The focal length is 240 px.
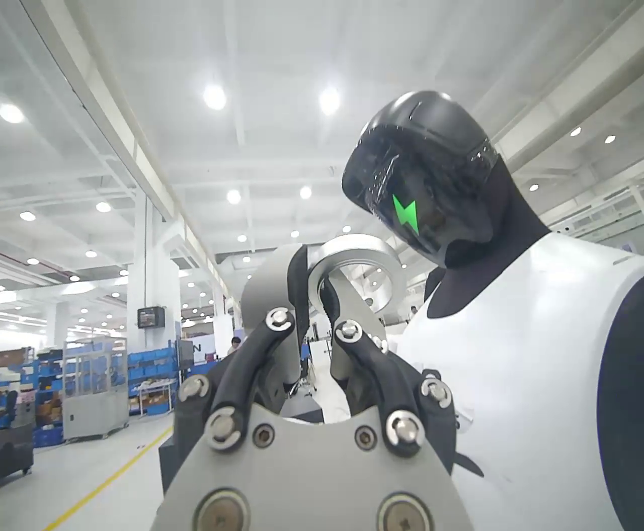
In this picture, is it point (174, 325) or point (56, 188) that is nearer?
point (56, 188)

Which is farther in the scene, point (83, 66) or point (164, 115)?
point (164, 115)

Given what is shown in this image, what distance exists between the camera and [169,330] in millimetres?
6215

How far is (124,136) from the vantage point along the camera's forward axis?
4.098 metres

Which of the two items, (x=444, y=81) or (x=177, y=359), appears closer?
(x=444, y=81)

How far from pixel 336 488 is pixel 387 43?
543.5cm

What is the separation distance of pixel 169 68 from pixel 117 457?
6064 mm

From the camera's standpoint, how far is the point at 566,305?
0.599 feet

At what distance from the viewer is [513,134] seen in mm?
5348

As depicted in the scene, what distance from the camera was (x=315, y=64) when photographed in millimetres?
3913

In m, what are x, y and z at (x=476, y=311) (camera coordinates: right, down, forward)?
(0.172, 0.044, 0.250)

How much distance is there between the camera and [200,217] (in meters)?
6.672

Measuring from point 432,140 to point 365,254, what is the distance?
0.742 feet

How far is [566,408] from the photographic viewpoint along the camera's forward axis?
0.504ft

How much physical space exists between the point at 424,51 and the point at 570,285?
18.222ft

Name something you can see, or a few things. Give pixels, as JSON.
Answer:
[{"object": "large metal ring", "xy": [357, 246]}]

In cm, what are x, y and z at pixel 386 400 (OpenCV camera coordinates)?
(2.0, 3.7, 6.6)

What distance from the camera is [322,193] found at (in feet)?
21.256
